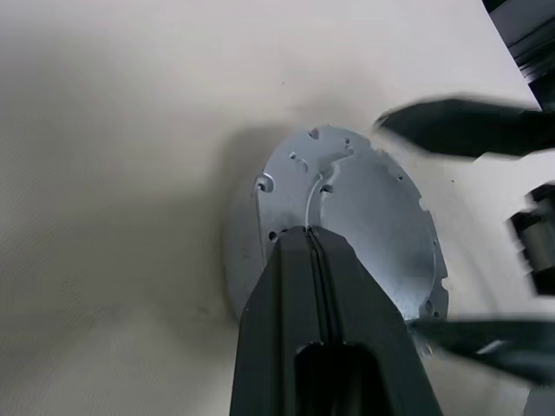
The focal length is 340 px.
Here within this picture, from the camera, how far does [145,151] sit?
123 mm

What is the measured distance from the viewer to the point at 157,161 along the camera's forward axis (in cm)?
12.5

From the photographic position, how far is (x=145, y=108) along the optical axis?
0.420ft

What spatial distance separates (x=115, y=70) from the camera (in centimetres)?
12.6

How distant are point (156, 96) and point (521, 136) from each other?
0.147 metres

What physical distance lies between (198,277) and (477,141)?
12.4 cm

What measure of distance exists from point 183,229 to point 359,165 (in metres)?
0.074

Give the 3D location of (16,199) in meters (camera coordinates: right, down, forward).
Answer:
(-0.075, -0.003, 0.097)

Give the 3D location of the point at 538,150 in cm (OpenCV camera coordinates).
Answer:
(10.8, -2.4, 13.9)

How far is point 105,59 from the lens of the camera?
0.125 meters

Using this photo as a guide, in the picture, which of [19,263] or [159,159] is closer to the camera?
[19,263]

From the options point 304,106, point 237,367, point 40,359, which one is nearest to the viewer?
point 237,367

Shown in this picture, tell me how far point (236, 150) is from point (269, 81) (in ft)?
0.155

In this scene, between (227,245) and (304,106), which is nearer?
(227,245)

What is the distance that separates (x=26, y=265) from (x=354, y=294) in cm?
8.9

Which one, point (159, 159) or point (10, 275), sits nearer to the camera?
point (10, 275)

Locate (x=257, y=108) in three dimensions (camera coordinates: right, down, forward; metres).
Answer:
(-0.010, -0.047, 0.161)

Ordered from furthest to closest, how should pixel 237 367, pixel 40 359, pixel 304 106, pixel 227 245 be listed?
1. pixel 304 106
2. pixel 227 245
3. pixel 40 359
4. pixel 237 367

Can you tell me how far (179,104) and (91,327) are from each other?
3.42 inches

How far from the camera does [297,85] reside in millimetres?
181

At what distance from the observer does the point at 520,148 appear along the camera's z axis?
0.142 meters

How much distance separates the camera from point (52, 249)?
0.098m

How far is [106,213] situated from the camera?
0.109 meters
